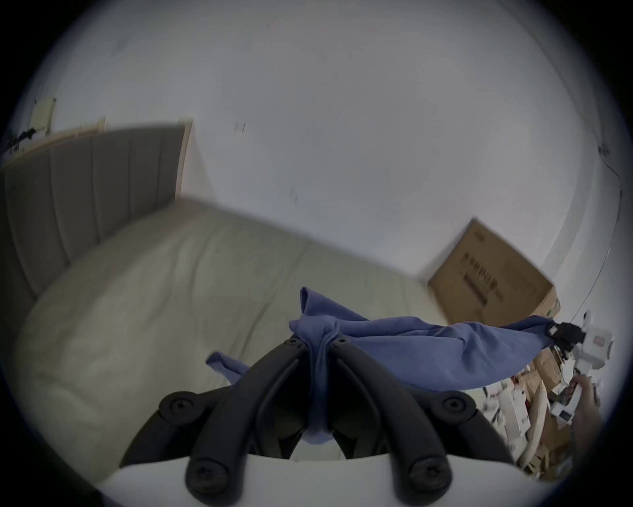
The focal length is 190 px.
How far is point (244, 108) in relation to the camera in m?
0.591

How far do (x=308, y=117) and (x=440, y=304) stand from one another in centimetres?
111.3

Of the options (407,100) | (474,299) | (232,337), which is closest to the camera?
(232,337)

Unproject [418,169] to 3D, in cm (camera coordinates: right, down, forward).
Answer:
(45.7, -38.3, 70.8)

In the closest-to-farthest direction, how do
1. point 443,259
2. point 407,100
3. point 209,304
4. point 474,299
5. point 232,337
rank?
point 232,337 < point 209,304 < point 407,100 < point 474,299 < point 443,259

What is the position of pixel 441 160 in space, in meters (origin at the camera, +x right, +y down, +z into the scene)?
(0.576, -0.436, 0.673)

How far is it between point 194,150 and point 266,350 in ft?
2.934

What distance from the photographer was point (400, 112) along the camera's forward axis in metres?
0.586

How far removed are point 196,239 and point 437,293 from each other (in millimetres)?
1202

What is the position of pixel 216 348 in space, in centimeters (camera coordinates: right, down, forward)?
(-20.2, 18.9, 31.4)

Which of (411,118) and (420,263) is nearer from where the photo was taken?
(411,118)

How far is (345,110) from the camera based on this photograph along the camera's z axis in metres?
0.603

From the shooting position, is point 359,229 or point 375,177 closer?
point 375,177

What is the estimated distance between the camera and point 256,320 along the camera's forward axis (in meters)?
0.415

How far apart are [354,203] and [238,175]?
0.538m

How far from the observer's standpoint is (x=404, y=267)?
985 mm

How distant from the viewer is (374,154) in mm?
693

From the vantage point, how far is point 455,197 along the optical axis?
0.759 meters

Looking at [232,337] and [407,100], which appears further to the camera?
[407,100]

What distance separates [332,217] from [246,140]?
51.8 cm

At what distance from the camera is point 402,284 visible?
34.27 inches

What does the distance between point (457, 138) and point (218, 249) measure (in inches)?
43.83

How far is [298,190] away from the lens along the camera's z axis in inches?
30.90
